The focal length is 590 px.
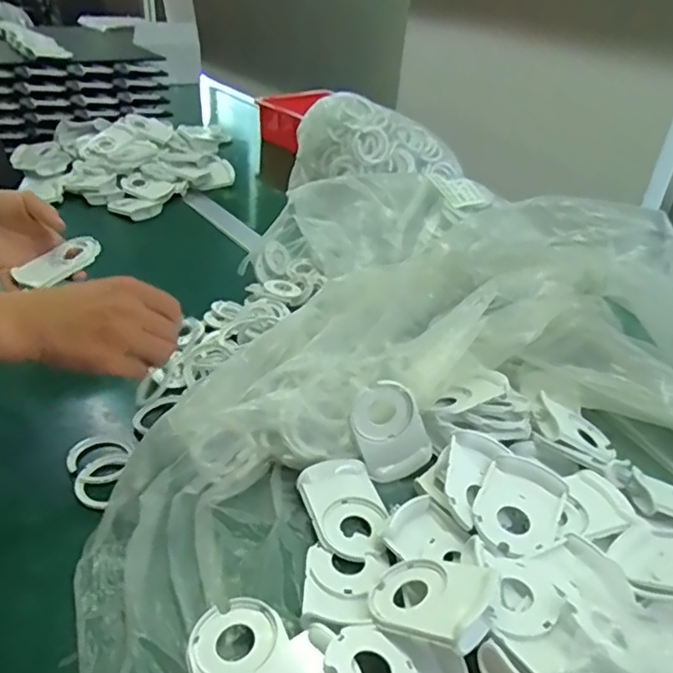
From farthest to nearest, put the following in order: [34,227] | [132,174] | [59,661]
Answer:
[132,174], [34,227], [59,661]

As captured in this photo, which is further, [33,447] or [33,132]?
[33,132]

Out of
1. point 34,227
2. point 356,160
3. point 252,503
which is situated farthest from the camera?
point 356,160

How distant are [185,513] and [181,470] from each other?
31mm

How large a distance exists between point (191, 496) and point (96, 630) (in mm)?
104

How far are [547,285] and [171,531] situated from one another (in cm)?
39.2

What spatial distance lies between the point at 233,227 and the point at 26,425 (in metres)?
0.696

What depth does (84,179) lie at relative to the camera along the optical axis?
100.2 cm

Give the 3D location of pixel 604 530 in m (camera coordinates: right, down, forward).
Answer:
(0.195, 0.141, 0.430)

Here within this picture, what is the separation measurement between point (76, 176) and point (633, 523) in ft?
3.175

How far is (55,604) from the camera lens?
373 millimetres

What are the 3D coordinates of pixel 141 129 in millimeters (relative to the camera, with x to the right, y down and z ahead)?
(-367, -389, 1113)

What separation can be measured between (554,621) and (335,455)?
0.659ft

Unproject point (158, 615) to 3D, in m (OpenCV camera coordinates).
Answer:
(-0.110, 0.172, 0.365)

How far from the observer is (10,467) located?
1.740ft

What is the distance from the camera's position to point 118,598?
1.274ft

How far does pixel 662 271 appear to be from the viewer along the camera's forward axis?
0.543 m

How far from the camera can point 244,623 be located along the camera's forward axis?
367mm

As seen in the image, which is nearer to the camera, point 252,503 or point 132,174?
point 252,503

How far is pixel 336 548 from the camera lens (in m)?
0.423

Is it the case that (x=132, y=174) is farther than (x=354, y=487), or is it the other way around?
(x=132, y=174)

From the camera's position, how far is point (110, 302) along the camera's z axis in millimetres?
429

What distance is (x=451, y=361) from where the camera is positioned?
509 millimetres
